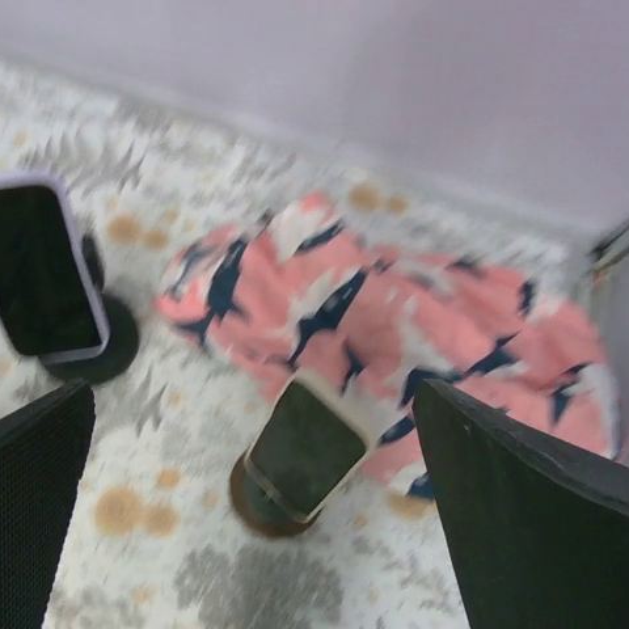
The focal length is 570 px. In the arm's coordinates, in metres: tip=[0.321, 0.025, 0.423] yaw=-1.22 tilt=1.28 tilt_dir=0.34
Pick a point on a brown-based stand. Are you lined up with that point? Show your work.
Brown-based stand: pixel (267, 520)
Spot straight below the gripper: (245, 517)
Offset right in the image ≈ 0.021 m
Offset up in the image ≈ -0.003 m
Image right, in the arm's axes = (cos(yaw), sin(yaw)) = (cos(-1.22), sin(-1.22)) = (0.344, -0.939)
Image up, in the arm's axes = (-sin(yaw), cos(yaw)) = (0.939, 0.344)
Move = offset right × image right + offset up × image up = 0.021 × (0.344, -0.939) + (-0.003) × (0.939, 0.344) = (0.004, -0.021) m
Goal = tip + move = (0.321, 0.025) + (0.004, -0.021) = (0.325, 0.004) m
Distance to move = √(0.004² + (-0.021)²) = 0.021 m
Lined up (within 0.02 m)? 0.021 ≥ 0.02, so no
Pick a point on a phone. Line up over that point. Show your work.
Phone: pixel (9, 209)
Spot straight below the gripper: (245, 517)
Offset right in the image ≈ -0.153 m
Offset up in the image ≈ 0.165 m
Image right, in the arm's axes = (cos(yaw), sin(yaw)) = (cos(-1.22), sin(-1.22)) = (0.344, -0.939)
Image up, in the arm's axes = (-sin(yaw), cos(yaw)) = (0.939, 0.344)
Move = offset right × image right + offset up × image up = -0.153 × (0.344, -0.939) + 0.165 × (0.939, 0.344) = (0.102, 0.200) m
Goal = tip + move = (0.321, 0.025) + (0.102, 0.200) = (0.423, 0.225) m
Distance to move = √(0.102² + 0.200²) = 0.225 m
Lined up already (within 0.02 m)? 0.225 ≥ 0.02, so no
